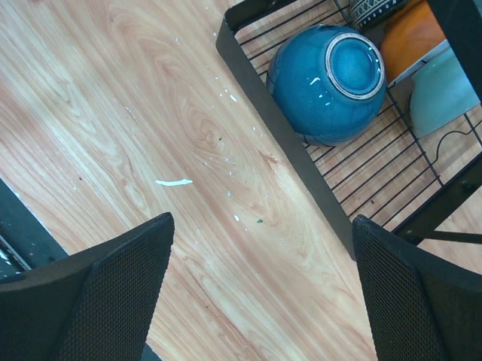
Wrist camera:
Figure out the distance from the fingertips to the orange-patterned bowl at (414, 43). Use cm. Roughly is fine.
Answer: 26 cm
